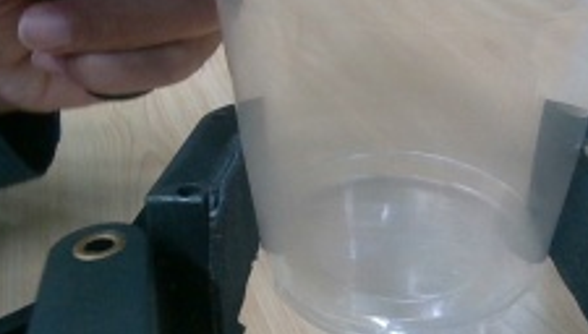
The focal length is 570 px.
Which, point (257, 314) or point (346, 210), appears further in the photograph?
point (257, 314)

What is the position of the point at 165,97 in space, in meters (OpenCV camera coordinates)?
(-0.082, -0.045, 0.373)

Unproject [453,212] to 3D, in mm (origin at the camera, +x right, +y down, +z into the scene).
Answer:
(21, 6, 75)

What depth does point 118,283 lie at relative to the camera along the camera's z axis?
0.07m

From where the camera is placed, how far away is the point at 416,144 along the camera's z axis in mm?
69

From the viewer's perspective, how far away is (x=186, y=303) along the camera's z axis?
80 mm

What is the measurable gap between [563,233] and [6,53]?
18.2 cm

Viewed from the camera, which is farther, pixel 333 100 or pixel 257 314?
pixel 257 314

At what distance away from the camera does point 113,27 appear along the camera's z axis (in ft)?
0.53

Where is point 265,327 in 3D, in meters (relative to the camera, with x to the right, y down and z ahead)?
(-0.011, 0.067, 0.245)

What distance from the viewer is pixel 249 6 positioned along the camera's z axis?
0.06 meters

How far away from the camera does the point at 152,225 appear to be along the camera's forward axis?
2.98 inches

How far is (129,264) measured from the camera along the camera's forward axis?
0.223 ft

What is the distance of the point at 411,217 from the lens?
76 mm

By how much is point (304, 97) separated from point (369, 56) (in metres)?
0.01

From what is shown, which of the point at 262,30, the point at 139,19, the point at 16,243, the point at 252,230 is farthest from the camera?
the point at 16,243

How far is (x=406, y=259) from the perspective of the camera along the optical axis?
0.261 ft

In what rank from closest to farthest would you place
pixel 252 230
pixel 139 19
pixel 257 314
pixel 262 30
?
pixel 262 30
pixel 252 230
pixel 139 19
pixel 257 314

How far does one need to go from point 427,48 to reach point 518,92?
0.01m

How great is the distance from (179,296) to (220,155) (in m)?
0.02

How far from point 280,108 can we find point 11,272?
0.27 metres

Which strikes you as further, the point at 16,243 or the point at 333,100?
the point at 16,243
